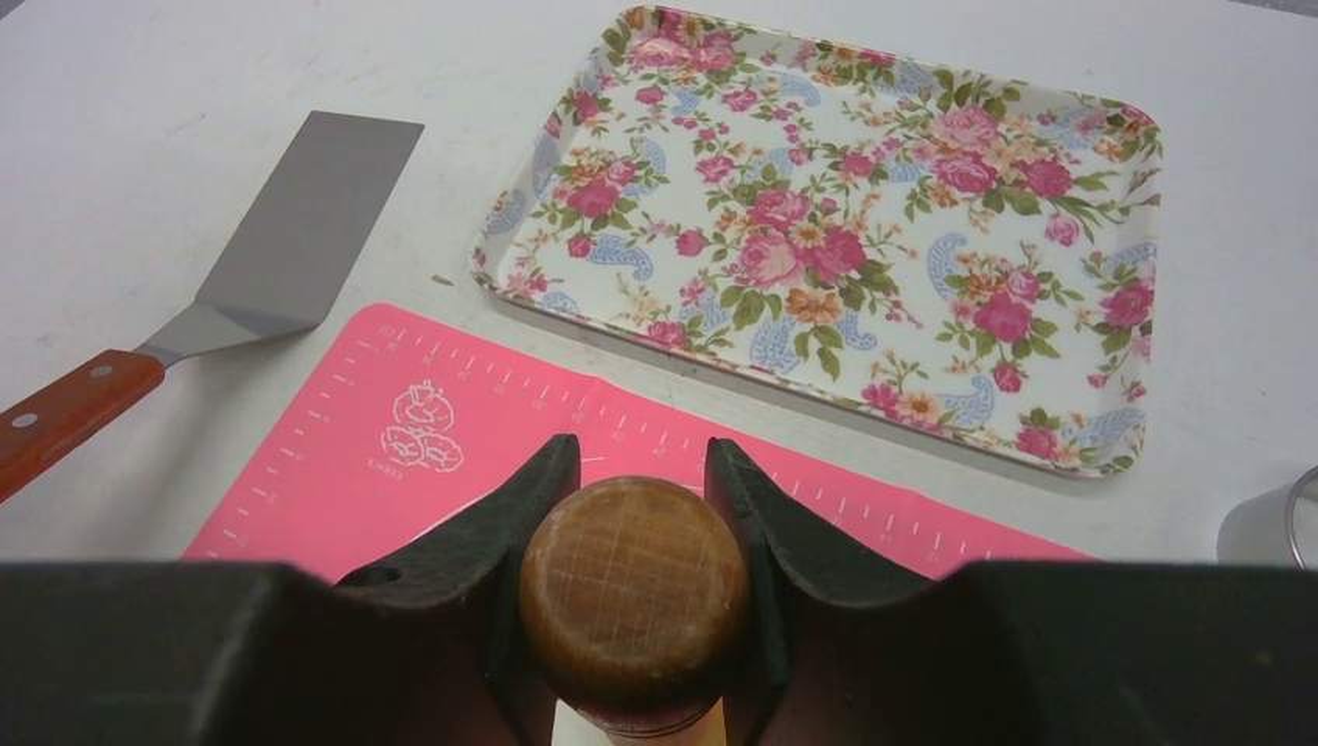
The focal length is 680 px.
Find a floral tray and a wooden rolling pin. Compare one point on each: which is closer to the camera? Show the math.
Floral tray: pixel (835, 216), depth ≈ 33.0 cm
Wooden rolling pin: pixel (633, 594), depth ≈ 7.8 cm
Depths: 7.8 < 33.0
Answer: wooden rolling pin
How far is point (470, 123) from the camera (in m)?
0.38
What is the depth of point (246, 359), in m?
0.31
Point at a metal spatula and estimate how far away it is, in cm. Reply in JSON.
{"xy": [272, 286], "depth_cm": 33.1}
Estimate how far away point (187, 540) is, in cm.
27.4
